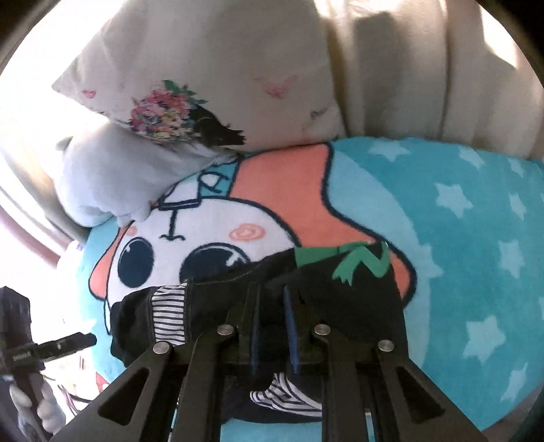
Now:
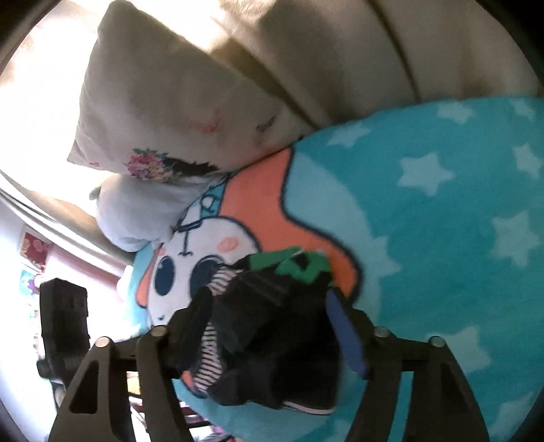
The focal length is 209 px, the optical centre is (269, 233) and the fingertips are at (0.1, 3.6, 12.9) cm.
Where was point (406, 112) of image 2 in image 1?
[436, 145]
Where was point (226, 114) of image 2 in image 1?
[298, 86]
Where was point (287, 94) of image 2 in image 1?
[343, 92]
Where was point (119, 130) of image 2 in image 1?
[165, 44]
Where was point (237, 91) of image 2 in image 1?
[323, 69]
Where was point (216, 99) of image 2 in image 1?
[301, 65]
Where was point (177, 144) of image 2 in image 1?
[229, 94]
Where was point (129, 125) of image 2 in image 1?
[186, 44]
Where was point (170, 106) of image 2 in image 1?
[256, 46]
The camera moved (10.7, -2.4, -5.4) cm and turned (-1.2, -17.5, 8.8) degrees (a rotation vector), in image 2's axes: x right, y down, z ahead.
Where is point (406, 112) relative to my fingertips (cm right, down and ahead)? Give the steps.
Match in image 1: (436, 145)
Lens distortion: too large to triangulate
Estimated depth ~ 18.7 cm
Right of the camera ~ 17.3 cm
Down from the camera ~ -15.3 cm
Offset = (right, down, depth) - fingertips = (17.3, -15.3, 18.7) - (0.1, 3.6, 12.9) = (17.2, -18.9, 5.8) cm
Would the fingertips close on that exact spot? no
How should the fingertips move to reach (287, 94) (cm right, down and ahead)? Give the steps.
Match in image 1: (343, 92)
Lens distortion: too large to triangulate
Estimated depth ~ 23.4 cm
Right of the camera ~ 2.4 cm
Down from the camera ~ -18.6 cm
Offset = (right, down, depth) - fingertips = (2.4, -18.6, 23.4) - (0.1, 3.6, 12.9) = (2.3, -22.2, 10.5) cm
Would the fingertips close on that exact spot? no
